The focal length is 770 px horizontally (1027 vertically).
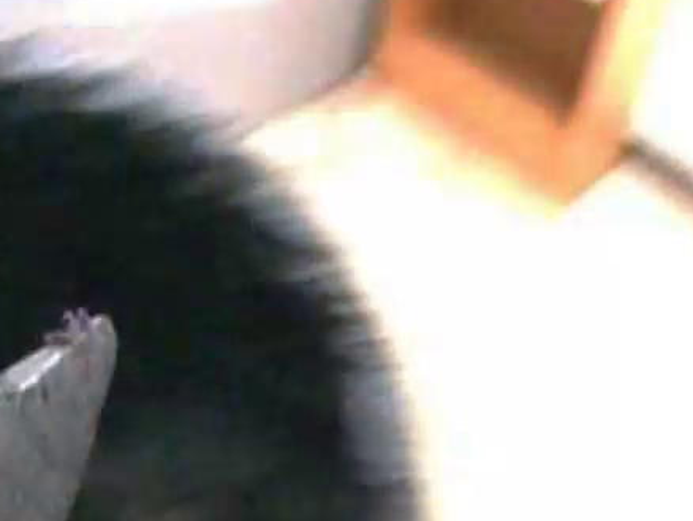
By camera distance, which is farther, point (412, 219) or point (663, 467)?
point (412, 219)

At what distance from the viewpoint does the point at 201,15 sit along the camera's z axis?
105.5 cm

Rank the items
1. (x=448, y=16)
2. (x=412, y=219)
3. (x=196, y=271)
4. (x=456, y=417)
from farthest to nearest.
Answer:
(x=448, y=16) > (x=412, y=219) > (x=456, y=417) > (x=196, y=271)

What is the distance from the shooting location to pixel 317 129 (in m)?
1.28

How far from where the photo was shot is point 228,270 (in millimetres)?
239

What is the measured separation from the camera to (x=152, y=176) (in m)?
0.25

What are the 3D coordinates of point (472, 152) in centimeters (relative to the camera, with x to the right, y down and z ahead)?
(22.0, -13.7, 134.7)

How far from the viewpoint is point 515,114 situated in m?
1.36

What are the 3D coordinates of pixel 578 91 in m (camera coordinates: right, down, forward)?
(0.438, -0.236, 1.462)

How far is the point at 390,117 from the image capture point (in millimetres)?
1386

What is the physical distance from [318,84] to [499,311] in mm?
463

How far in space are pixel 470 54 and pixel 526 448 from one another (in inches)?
30.52

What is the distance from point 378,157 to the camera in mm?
1270

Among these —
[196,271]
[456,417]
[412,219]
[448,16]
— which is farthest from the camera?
[448,16]

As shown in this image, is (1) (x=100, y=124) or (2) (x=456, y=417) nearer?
(1) (x=100, y=124)

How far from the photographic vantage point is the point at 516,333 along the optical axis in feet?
3.34

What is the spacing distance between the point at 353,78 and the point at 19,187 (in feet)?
3.88

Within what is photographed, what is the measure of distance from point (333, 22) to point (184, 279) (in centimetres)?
109.6

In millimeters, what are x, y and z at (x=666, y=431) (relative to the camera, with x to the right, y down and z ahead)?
(405, 162, 949)

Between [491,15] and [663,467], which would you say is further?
[491,15]

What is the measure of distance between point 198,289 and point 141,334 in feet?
0.09

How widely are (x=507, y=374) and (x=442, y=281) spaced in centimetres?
15.6

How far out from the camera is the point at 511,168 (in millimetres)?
1308
